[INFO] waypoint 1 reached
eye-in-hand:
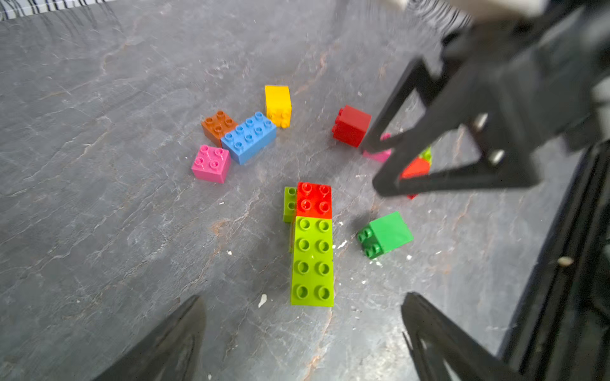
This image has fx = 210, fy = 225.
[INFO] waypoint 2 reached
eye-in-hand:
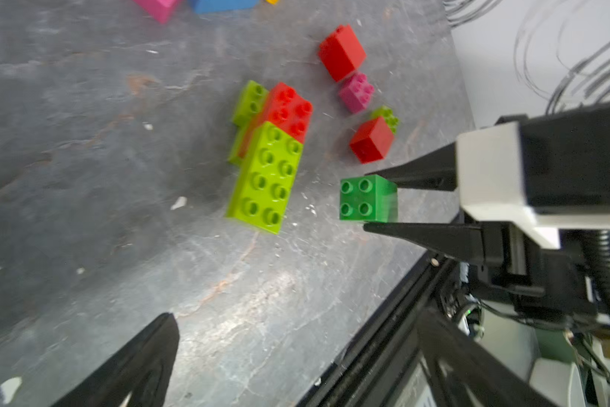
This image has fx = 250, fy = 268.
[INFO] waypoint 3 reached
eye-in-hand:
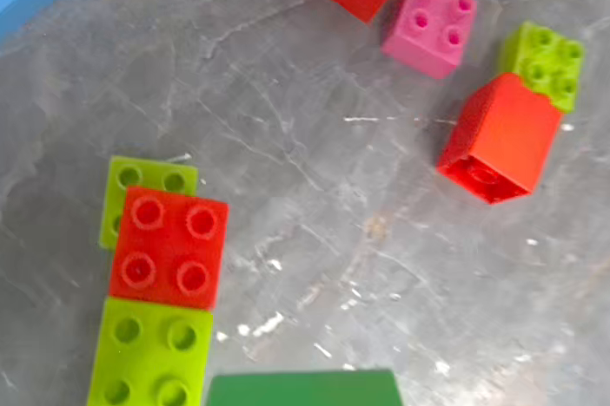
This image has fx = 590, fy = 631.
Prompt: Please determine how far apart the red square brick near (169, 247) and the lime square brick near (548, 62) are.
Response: 7.4 inches

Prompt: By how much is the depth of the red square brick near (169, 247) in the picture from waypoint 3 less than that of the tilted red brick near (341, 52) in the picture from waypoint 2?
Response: 3.6 inches

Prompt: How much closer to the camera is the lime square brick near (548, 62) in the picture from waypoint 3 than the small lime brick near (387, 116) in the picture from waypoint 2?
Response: 2.1 inches

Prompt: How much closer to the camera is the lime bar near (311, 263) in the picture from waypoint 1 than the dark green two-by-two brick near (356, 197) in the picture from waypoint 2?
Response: 1.0 inches

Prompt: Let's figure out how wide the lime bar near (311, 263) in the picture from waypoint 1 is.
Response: 1.2 inches

